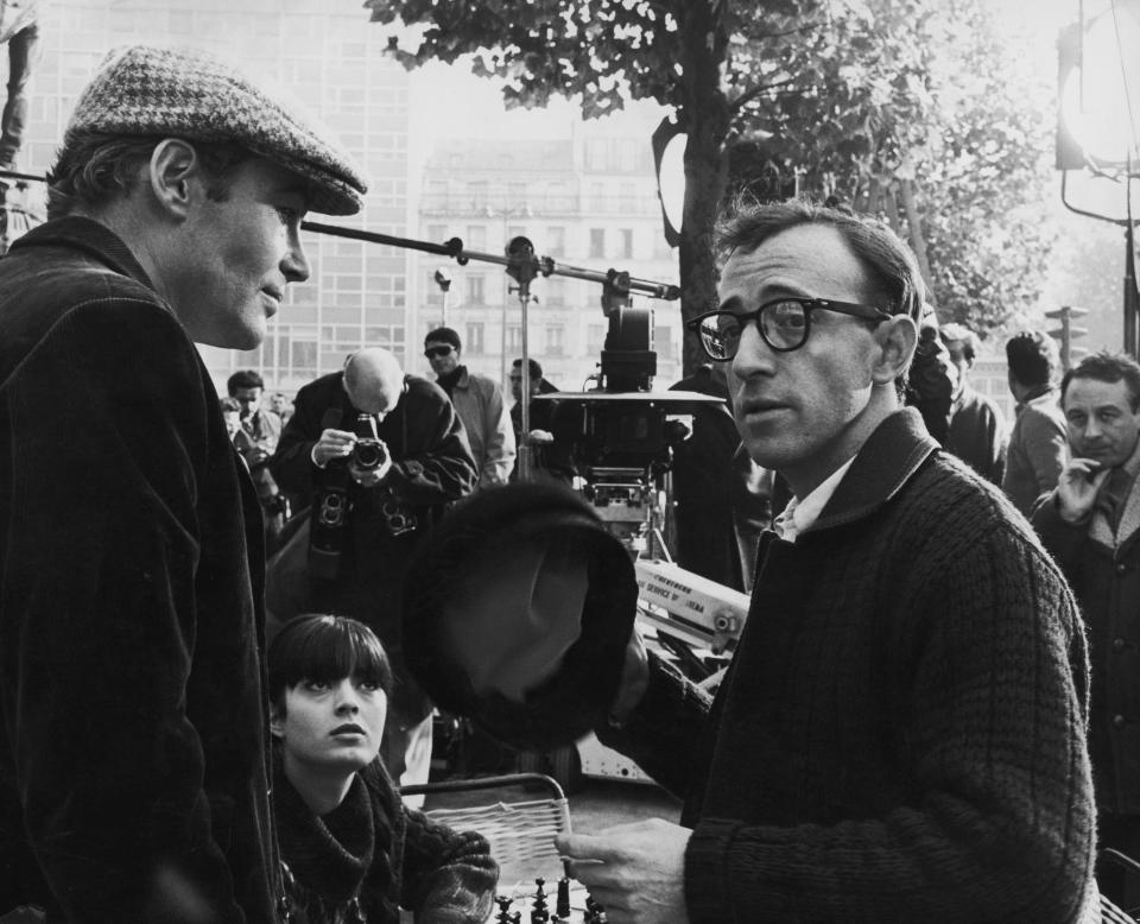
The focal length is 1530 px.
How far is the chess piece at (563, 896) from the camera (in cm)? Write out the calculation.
Edges: (563, 877), (562, 920)
Actual size ≈ 8.2 cm
Size in the image = √((563 − 562)² + (920 − 877)²) = 43 px
Distance = focal length × actual size / size in the image = 1530 × 8.2 / 43 = 291.8 cm
